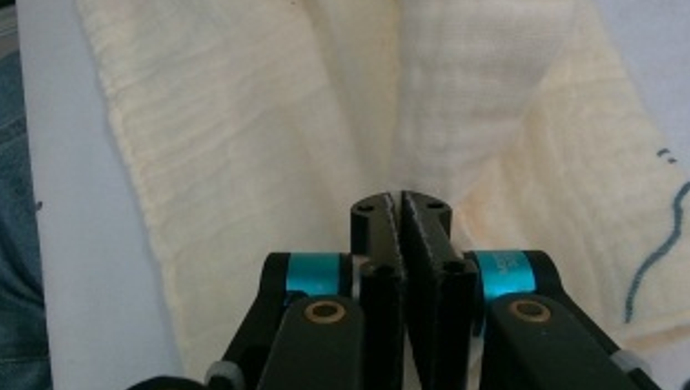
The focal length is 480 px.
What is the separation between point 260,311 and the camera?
7.8 cm

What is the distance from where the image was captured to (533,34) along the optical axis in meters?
0.116

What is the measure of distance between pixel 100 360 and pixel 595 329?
0.118m

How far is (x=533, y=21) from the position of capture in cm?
11.5

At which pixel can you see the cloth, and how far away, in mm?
[242,118], 155 mm

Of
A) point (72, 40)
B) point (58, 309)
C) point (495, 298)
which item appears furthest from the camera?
point (72, 40)

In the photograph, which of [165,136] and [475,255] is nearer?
[475,255]

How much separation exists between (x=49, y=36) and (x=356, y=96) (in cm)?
12.9

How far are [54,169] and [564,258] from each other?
0.516ft

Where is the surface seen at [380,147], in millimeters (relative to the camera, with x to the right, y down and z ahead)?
(10, -14, 141)

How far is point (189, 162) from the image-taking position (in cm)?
15.0

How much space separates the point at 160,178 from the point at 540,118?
4.49 inches

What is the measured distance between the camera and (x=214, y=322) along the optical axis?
4.88 inches

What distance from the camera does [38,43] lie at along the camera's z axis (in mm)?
190

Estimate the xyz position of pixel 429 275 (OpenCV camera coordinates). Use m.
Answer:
(0.014, 0.013, 0.079)

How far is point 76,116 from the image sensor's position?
168mm

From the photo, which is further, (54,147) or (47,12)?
(47,12)

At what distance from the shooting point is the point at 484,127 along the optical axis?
0.116m
